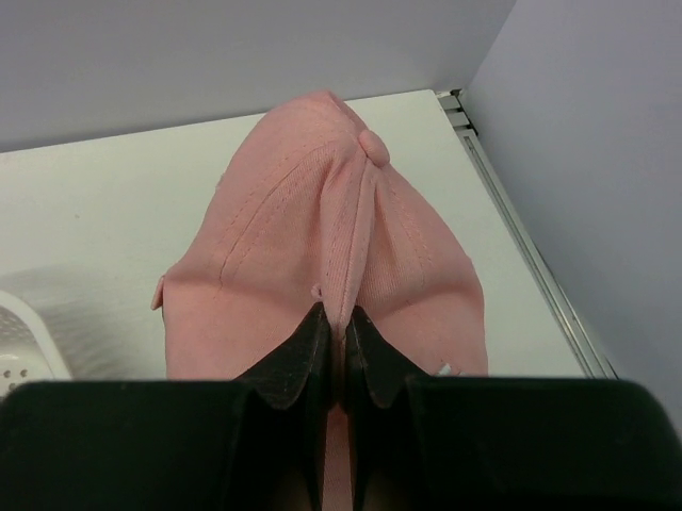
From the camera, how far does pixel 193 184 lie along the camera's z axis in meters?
0.440

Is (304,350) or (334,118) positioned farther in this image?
(334,118)

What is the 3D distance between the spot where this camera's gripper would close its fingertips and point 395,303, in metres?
0.027

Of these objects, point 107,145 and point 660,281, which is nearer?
point 660,281

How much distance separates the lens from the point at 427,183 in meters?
0.489

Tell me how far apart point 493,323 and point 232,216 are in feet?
1.124

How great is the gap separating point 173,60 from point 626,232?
472 mm

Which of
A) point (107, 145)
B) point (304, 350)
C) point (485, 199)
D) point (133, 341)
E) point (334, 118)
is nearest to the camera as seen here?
point (304, 350)

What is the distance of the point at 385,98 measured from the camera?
1.757ft

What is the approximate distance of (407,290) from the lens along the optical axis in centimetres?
16.1

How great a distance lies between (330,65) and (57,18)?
25.6 centimetres

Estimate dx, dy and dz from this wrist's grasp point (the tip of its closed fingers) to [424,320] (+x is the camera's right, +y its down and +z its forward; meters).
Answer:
(0.036, 0.007, 0.014)

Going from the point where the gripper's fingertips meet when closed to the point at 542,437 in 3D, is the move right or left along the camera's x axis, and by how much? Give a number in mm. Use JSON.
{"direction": "right", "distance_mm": 18}

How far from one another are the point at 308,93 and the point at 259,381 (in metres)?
0.468

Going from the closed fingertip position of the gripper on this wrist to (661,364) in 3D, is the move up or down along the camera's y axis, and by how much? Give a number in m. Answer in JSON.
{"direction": "down", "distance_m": 0.090}

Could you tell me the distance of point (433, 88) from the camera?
559 mm

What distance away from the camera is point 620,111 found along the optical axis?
1.269ft

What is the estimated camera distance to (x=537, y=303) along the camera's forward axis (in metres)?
0.447

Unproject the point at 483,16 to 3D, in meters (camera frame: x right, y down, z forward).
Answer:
(0.165, -0.272, 0.474)

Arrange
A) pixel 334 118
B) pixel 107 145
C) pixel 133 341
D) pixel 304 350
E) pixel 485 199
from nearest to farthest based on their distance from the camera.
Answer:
pixel 304 350 → pixel 334 118 → pixel 133 341 → pixel 107 145 → pixel 485 199

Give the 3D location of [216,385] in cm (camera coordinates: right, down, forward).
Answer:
(-1.0, 1.1, 3.3)

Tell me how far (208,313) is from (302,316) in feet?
0.141

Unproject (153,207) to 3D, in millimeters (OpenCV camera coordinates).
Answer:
(-187, -48, 422)

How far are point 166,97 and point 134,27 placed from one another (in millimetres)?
83

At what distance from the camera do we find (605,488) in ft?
0.093

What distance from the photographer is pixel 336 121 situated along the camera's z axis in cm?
16.5

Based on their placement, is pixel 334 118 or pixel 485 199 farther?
pixel 485 199
